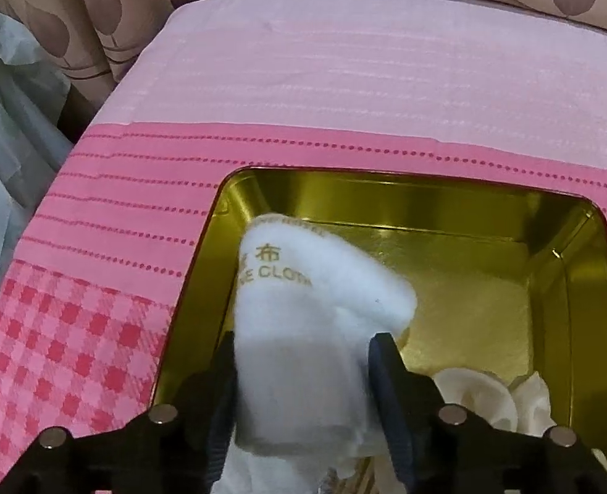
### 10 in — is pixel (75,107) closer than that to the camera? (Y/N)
N

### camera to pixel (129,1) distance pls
Approximately 318 mm.

